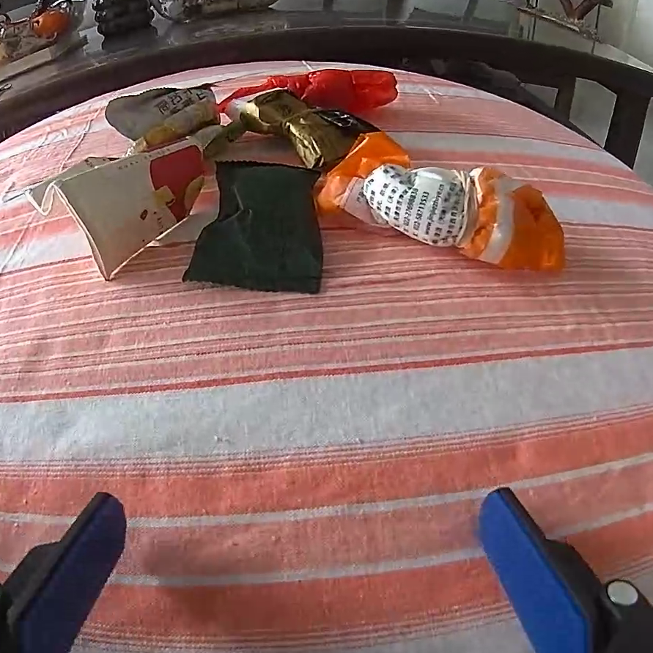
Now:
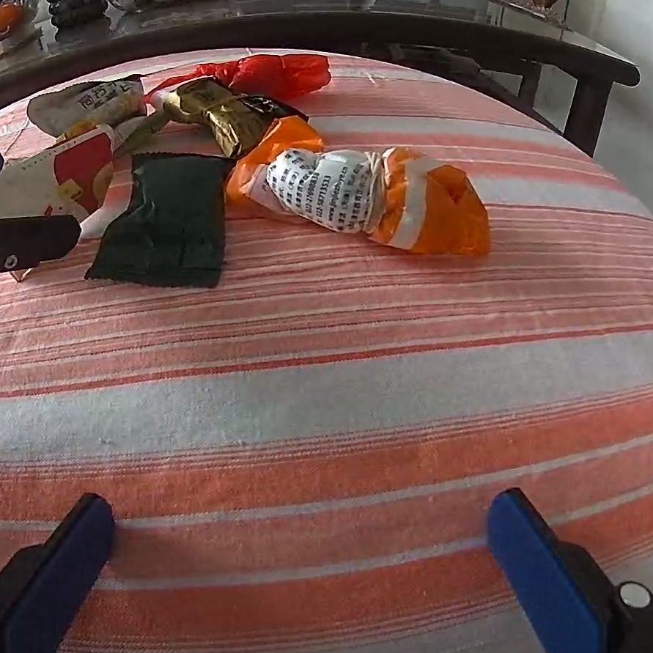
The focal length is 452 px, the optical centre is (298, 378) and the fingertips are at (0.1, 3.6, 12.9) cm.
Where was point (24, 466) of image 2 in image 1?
[132, 464]
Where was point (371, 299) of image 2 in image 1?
[465, 309]
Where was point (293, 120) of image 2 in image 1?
[378, 136]
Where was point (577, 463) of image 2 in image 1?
[649, 461]
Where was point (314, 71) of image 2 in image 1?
[382, 87]
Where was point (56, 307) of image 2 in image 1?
[153, 307]
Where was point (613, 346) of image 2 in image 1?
out of view
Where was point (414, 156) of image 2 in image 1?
[498, 175]
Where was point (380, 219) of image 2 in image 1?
[472, 235]
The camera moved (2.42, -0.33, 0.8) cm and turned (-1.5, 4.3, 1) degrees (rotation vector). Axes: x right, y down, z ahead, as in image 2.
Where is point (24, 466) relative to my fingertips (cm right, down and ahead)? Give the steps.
Same point in image 1: (132, 464)
Lens distortion: too large to triangulate
Depth by eye: about 11.9 cm
Right of the camera: about -8.5 cm
Down from the camera: about 2.7 cm
From the fingertips = (right, down, depth) - fingertips = (-8.5, 2.7, 11.9) - (0.1, 3.6, 12.9) = (-8.6, -0.9, -1.0) cm
Is that point where the fingertips would close? no
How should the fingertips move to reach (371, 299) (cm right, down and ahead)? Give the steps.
Same point in image 1: (465, 309)
Lens distortion: too large to triangulate
Depth by eye: about 15.6 cm
Right of the camera = (x - centre x) * depth / focal length = (371 - 298) * 15.6 / 452 = 2.5 cm
Down from the camera = (y - centre y) * depth / focal length = (299 - 378) * 15.6 / 452 = -2.7 cm
From the fingertips = (right, down, depth) - fingertips = (2.5, -2.7, 15.6) - (0.1, 3.6, 12.9) = (2.4, -6.3, 2.7) cm
Is that point where the fingertips would close? no
